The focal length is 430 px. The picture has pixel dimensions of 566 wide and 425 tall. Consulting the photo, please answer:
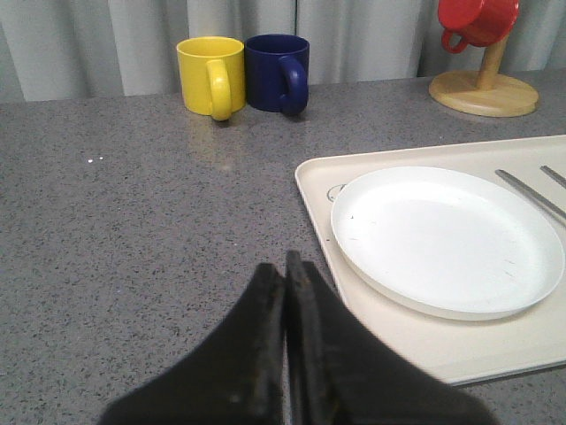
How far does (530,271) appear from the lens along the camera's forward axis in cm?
34.5

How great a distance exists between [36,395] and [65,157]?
0.299 metres

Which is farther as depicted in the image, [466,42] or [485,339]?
[466,42]

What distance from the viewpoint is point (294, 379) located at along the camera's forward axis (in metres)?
0.093

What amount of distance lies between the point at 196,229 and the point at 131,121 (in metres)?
0.249

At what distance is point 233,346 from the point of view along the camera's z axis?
2.91 inches

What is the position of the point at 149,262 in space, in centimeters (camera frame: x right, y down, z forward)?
(-11.1, 5.7, 35.8)

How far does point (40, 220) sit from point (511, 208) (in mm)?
431

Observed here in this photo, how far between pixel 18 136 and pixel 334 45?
0.451m

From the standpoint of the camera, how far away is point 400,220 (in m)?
0.400

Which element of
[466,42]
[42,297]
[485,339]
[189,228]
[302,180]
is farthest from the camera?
[466,42]

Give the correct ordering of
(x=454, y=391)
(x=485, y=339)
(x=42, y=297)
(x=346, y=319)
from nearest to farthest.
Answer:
(x=454, y=391), (x=346, y=319), (x=485, y=339), (x=42, y=297)

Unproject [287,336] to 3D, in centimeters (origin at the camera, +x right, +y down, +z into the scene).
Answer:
(0.1, 3.6, 10.8)

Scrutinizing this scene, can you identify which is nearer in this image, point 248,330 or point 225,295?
point 248,330

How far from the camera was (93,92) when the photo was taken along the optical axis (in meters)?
0.667

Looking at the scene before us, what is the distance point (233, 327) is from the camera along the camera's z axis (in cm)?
8.2

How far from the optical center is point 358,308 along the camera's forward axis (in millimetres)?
320

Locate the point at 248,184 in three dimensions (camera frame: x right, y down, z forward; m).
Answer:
(-0.037, -0.009, 0.453)

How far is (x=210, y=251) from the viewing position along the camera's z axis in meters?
0.369

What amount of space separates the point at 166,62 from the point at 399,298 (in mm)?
490

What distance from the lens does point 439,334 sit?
0.302 metres

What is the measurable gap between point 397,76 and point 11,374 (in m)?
0.629
